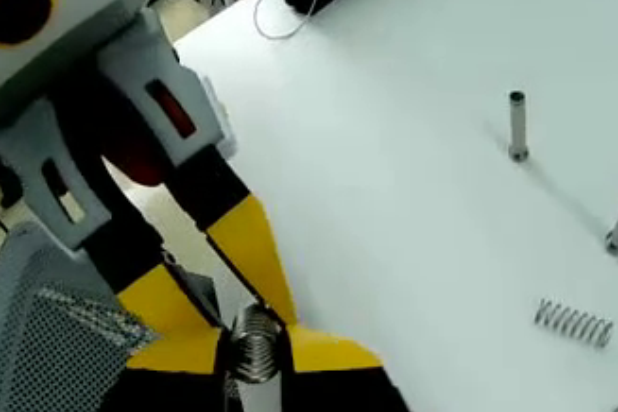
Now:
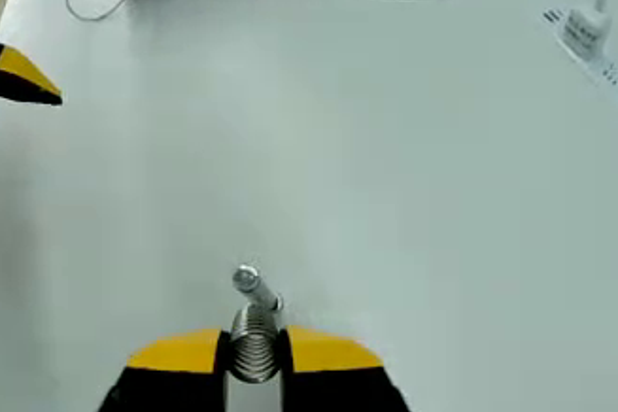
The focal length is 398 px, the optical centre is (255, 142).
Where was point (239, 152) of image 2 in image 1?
[455, 79]
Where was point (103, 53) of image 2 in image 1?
[307, 55]
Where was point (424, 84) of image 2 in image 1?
[554, 16]
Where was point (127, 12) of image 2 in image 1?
[311, 29]
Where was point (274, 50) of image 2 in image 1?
[448, 21]
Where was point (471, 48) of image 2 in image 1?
out of view
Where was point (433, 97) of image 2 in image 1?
[563, 21]
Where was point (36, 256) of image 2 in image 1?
[309, 190]
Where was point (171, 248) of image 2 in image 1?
[433, 144]
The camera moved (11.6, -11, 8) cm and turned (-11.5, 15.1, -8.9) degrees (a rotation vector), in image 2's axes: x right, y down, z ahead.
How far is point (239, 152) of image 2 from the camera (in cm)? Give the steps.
Match in image 1: (455, 79)
Lens distortion: too large to triangulate
Estimated depth ≈ 27.0 cm
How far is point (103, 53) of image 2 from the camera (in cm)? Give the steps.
Match in image 1: (307, 55)
Lens distortion: too large to triangulate
Estimated depth ≈ 37.0 cm
